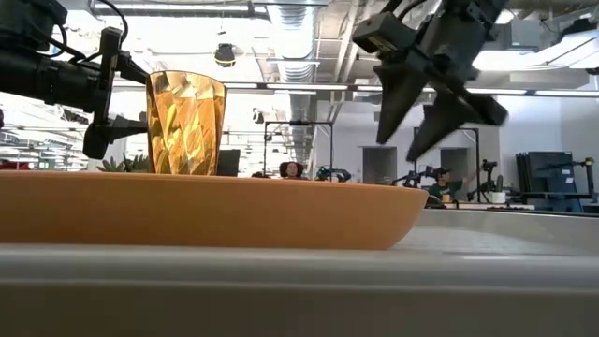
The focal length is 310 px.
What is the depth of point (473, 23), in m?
0.278
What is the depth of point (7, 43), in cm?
39.6
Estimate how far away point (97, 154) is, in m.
0.445
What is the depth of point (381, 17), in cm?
25.1
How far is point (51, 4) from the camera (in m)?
0.396
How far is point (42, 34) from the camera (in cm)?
39.0
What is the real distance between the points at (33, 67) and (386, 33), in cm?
42.0
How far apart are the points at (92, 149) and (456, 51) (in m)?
0.475
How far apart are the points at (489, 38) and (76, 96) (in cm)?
49.0
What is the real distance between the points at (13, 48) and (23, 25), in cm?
3.1
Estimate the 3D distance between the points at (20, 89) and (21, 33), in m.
0.068
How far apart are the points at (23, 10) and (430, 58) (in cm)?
47.7
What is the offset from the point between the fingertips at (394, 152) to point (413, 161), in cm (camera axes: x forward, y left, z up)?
0.3, -2.1, -1.0
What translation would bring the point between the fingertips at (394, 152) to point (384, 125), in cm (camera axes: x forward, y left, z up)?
-1.8, 1.6, 2.5
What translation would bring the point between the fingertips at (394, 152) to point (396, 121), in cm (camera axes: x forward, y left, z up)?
-2.5, 0.6, 2.8
